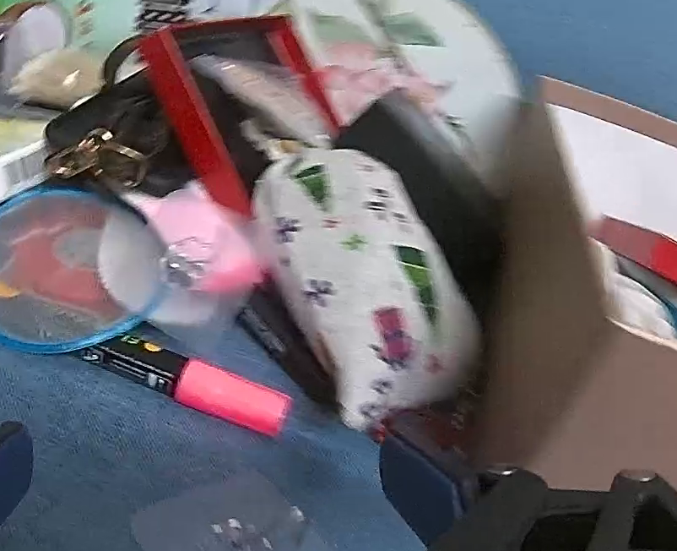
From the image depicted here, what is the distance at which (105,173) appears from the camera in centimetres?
26.9

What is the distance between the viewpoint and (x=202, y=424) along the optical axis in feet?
0.760

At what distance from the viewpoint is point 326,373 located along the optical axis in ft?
0.845

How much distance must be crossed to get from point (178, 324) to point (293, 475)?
0.074 m

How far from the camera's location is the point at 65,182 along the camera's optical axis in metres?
0.287

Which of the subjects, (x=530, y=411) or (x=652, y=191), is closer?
(x=530, y=411)

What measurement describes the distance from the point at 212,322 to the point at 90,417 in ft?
0.199

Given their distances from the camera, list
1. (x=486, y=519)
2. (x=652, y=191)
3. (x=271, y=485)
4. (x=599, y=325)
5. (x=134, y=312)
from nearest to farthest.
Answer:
(x=486, y=519), (x=599, y=325), (x=271, y=485), (x=134, y=312), (x=652, y=191)

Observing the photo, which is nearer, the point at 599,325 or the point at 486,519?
the point at 486,519

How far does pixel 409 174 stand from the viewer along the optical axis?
0.306 meters

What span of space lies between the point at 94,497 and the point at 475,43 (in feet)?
1.126

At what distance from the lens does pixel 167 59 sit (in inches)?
10.48

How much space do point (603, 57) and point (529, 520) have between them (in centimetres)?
37.7

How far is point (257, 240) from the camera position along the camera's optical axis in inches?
10.69

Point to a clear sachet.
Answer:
(240, 545)

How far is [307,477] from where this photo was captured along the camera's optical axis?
0.743ft

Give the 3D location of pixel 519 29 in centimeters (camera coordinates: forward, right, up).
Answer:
(38.3, 12.4, 15.8)

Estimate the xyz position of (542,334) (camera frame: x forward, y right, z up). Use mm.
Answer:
(204, 69, -19)
